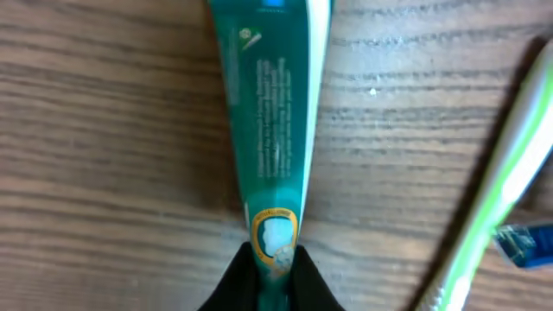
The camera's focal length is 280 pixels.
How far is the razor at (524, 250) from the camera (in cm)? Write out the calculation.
Actual span ≈ 1.4 cm
Edge pixels: (523, 225), (525, 268)
Span in the image = √((525 - 523)² + (268 - 225)²) = 43 px
Depth = focal length · actual span / span in the image = 280 · 1.4 / 43 = 9.1 cm
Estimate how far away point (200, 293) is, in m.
0.116
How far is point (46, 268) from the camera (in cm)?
11.6
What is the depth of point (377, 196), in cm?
10.1
